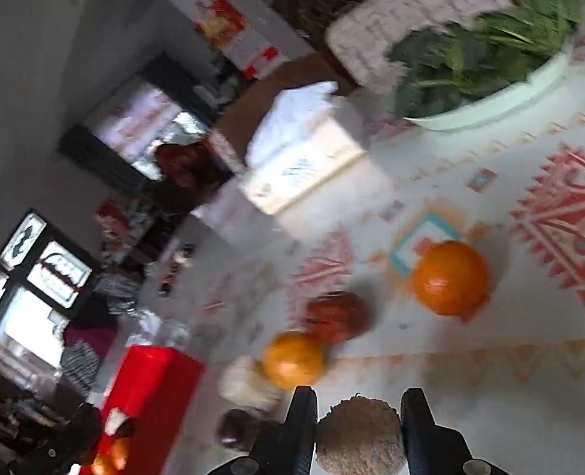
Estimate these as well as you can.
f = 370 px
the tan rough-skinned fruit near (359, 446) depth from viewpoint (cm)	9.5
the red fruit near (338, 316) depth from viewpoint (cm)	17.9
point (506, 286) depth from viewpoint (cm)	14.1
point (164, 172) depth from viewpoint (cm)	372.5
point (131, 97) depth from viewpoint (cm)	580.9
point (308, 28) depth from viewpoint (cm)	303.4
